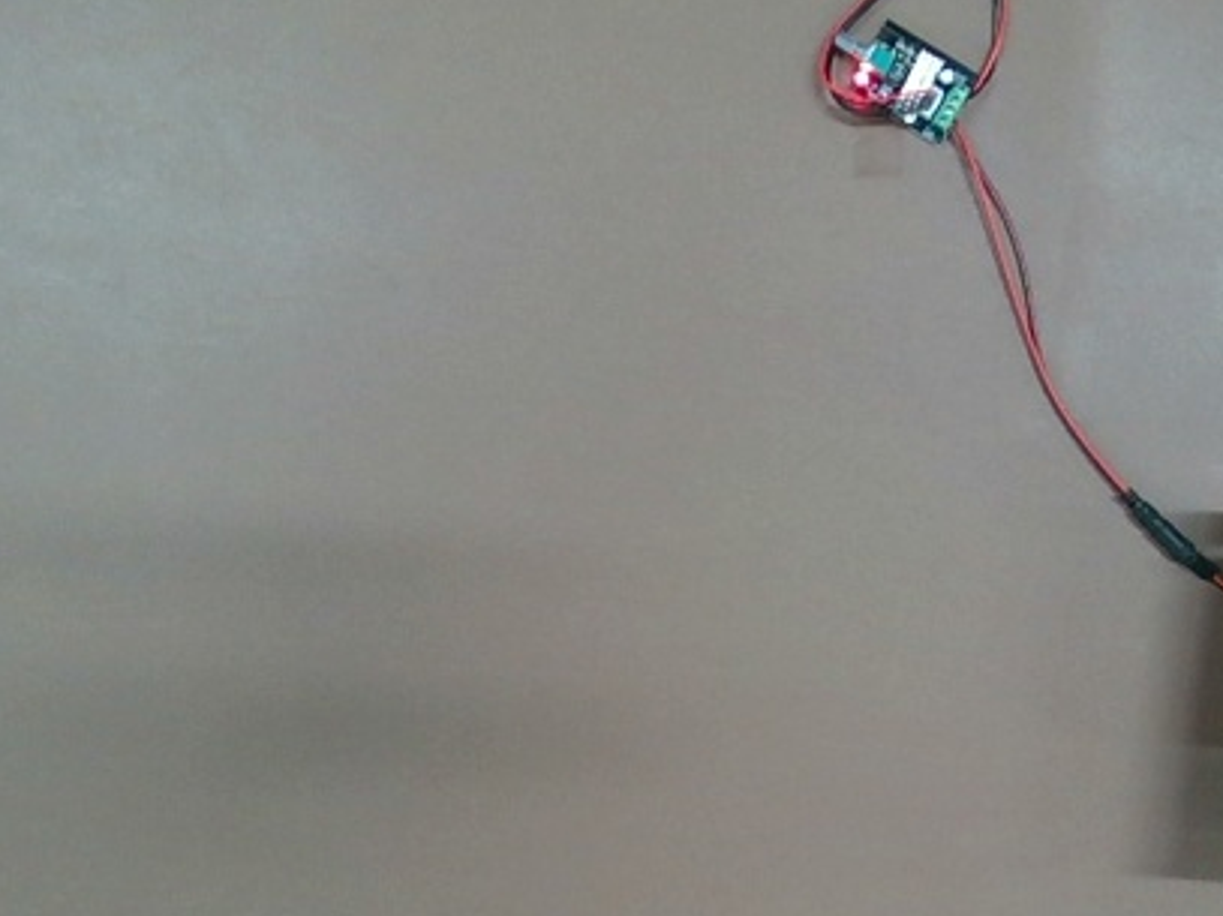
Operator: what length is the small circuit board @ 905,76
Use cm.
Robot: roughly 6.2 centimeters
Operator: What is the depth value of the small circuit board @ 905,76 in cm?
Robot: roughly 52.3 centimeters
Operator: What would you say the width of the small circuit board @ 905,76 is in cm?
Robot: roughly 3.3 centimeters
